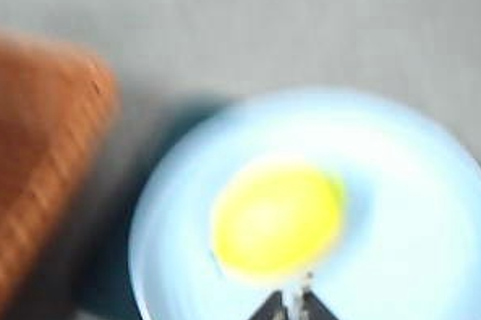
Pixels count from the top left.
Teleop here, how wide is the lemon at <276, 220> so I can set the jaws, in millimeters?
66 millimeters
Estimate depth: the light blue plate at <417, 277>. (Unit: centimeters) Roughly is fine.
39 centimeters
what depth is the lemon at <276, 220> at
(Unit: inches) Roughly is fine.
14 inches
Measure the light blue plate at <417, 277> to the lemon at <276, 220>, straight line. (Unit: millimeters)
86 millimeters
